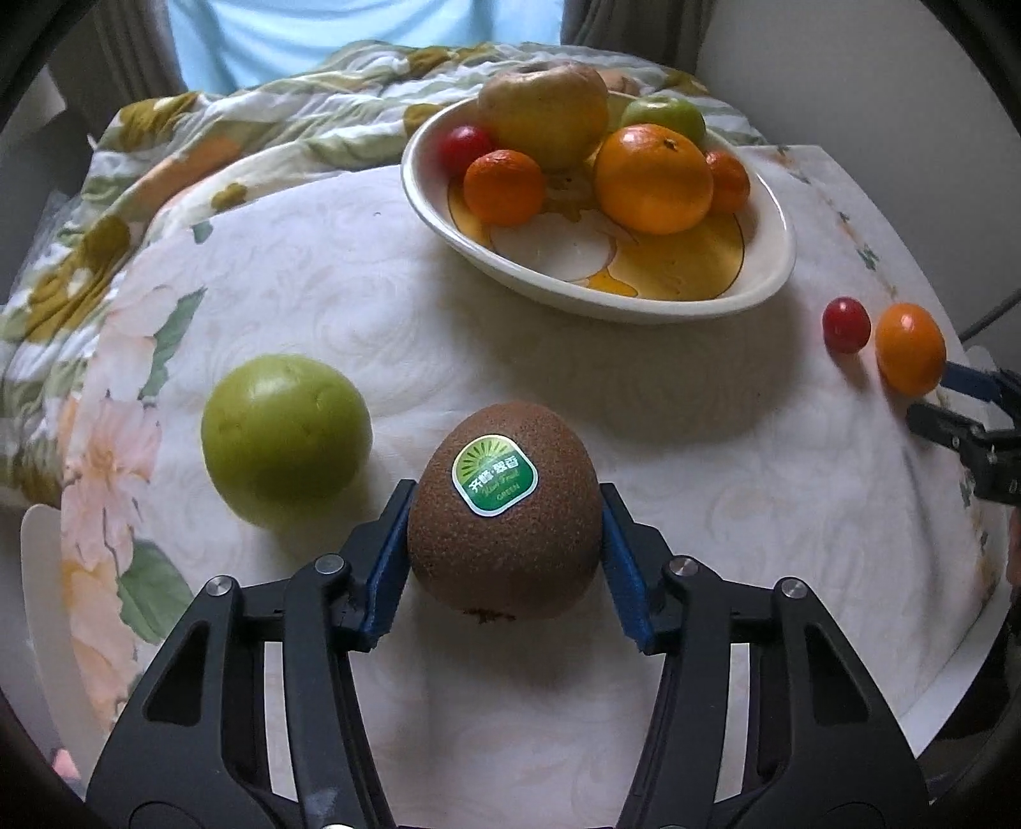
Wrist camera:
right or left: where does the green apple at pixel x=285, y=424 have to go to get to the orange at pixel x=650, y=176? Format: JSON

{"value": "right"}

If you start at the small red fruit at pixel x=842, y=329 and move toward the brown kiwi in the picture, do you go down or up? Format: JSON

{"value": "down"}

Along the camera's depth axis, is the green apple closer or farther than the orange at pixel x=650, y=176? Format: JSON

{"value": "closer"}

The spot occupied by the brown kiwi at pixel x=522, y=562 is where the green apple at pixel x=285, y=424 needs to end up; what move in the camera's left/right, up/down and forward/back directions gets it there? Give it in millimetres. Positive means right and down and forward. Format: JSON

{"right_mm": 59, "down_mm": 30, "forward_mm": -5}

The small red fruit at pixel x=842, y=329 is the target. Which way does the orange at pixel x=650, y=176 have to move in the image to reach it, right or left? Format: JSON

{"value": "right"}

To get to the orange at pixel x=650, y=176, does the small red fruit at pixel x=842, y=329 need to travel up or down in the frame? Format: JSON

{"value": "up"}

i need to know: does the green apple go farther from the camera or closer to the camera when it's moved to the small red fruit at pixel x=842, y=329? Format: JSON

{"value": "farther"}

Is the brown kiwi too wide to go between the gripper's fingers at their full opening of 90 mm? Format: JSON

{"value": false}

